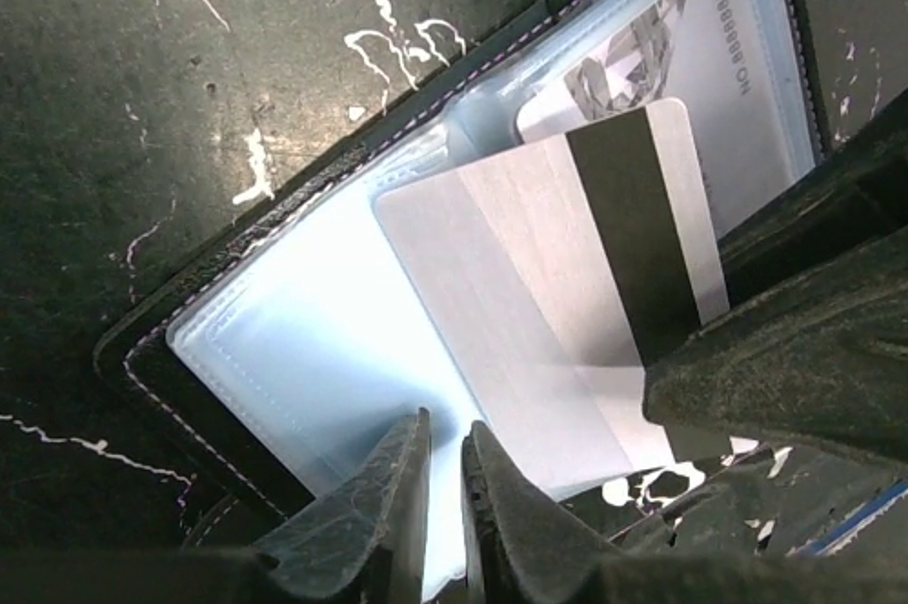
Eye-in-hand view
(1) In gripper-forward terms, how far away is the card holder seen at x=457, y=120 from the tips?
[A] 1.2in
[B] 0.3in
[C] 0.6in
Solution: A
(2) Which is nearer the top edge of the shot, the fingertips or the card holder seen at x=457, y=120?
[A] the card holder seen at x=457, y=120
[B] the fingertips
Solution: A
